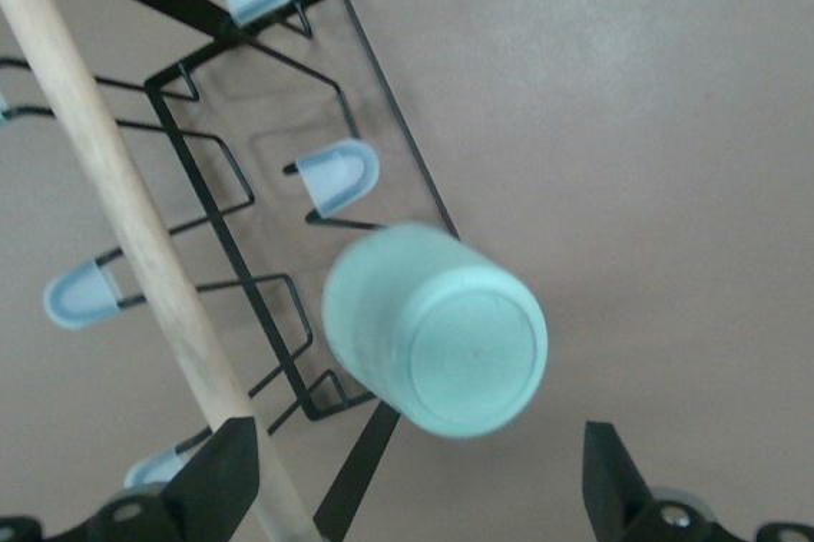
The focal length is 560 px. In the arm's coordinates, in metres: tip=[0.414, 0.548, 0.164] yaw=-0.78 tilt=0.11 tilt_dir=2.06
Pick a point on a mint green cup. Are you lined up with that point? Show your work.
Mint green cup: at (440, 333)
Spot straight below the gripper: (433, 412)
Offset right in the image ≈ 0.003 m
Offset up in the image ≈ 0.025 m
Image right, in the arm's axes = (cos(yaw), sin(yaw)) = (cos(-0.78), sin(-0.78)) = (0.711, -0.703)
Image up, in the arm's axes = (-sin(yaw), cos(yaw)) = (0.703, 0.711)
Move = offset right × image right + offset up × image up = 0.003 × (0.711, -0.703) + 0.025 × (0.703, 0.711) = (0.020, 0.016) m
Target = tip + move = (0.414, 0.548) + (0.020, 0.016) = (0.434, 0.564) m
Distance to move = √(0.020² + 0.016²) = 0.026 m
Lined up (within 0.02 m)? 0.026 ≥ 0.02, so no
